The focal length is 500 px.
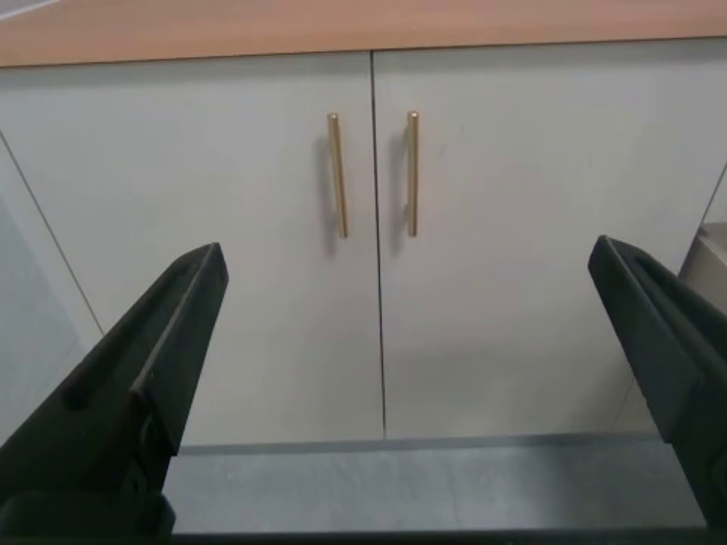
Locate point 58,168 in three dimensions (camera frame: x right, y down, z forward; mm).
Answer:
(-346, -118, 563)

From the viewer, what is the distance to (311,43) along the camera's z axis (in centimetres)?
47.1

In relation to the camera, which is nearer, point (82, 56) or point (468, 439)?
point (82, 56)

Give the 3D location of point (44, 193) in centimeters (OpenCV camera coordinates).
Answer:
(-37.4, -9.3, 58.2)

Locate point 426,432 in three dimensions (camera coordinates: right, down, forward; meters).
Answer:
(0.114, 0.289, 0.882)

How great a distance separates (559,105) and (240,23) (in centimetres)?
34.5

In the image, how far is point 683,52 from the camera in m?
0.476

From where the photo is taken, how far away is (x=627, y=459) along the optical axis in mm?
938

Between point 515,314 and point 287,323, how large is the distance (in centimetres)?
32.7

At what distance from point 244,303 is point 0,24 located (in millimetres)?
431

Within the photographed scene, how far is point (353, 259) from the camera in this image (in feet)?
2.100

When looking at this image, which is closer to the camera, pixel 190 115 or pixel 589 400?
pixel 190 115

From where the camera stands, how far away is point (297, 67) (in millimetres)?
489

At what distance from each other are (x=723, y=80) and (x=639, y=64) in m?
0.095

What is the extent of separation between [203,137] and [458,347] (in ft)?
1.502

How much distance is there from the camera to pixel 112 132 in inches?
21.08

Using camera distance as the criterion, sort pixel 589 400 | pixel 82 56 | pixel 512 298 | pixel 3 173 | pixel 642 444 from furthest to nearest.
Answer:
pixel 642 444 > pixel 589 400 > pixel 512 298 > pixel 3 173 > pixel 82 56

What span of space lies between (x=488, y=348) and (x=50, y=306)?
62.0 cm

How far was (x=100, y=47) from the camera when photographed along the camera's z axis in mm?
478

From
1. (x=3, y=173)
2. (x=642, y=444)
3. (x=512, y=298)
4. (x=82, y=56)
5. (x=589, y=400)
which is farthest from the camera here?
(x=642, y=444)

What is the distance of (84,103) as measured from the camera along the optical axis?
51.6 cm

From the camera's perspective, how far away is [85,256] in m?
0.638

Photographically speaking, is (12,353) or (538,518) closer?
(12,353)
